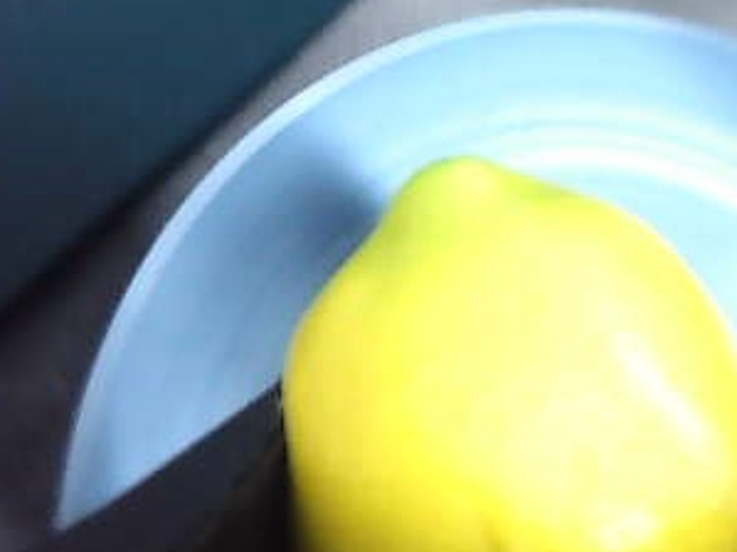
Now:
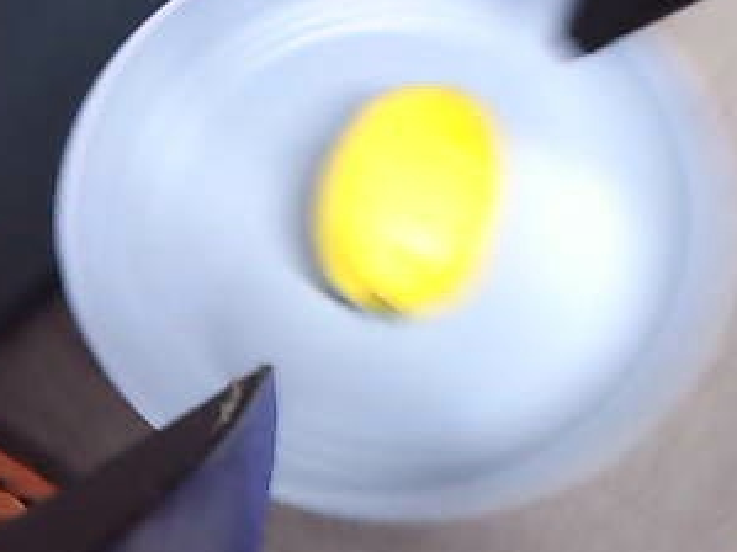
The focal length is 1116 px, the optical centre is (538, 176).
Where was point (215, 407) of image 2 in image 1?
on the gripper
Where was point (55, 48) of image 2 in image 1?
out of view
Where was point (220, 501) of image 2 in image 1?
on the gripper
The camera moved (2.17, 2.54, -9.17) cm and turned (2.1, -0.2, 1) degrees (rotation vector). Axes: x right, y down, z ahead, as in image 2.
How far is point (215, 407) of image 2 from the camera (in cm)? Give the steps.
Match in image 1: it moves with the camera, so can't triangulate
Estimated depth ≈ 10.2 cm
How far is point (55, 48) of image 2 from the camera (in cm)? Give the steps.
Match in image 1: out of view, so can't triangulate
Estimated depth ≈ 43.2 cm
